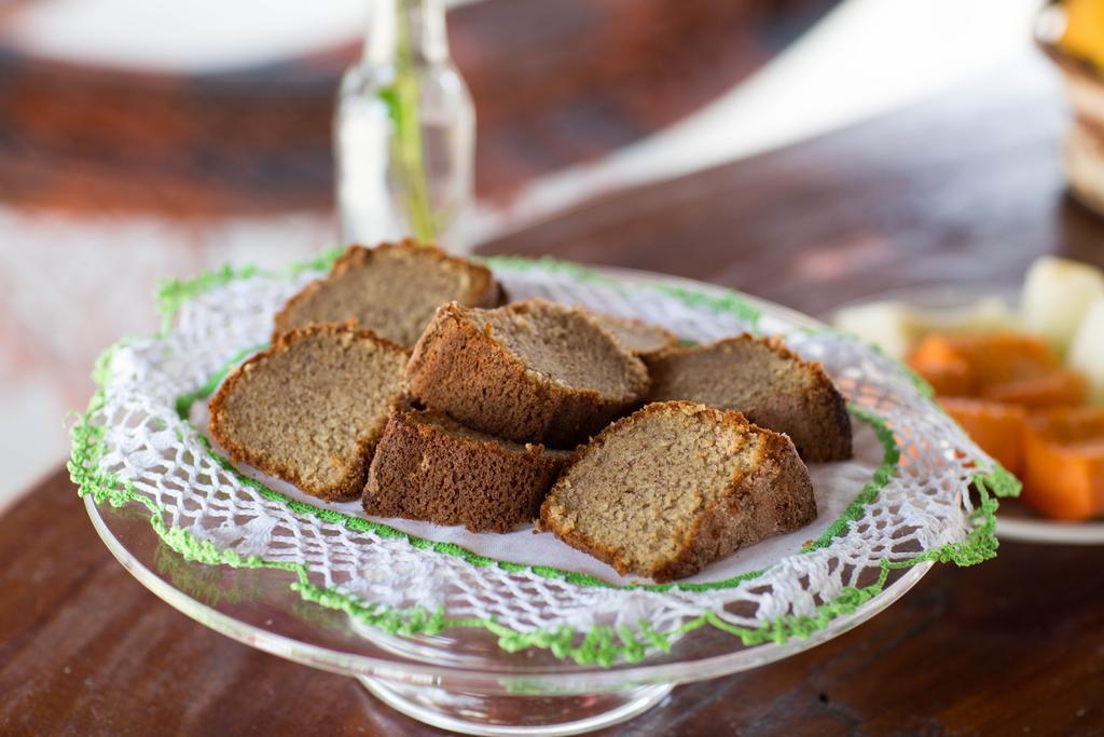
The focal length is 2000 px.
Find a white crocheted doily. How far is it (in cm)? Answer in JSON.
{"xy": [535, 569], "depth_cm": 59.5}
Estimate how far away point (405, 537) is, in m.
0.608
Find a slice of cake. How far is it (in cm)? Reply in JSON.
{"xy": [679, 491], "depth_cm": 61.9}
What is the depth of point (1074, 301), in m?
0.877
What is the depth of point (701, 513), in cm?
60.3
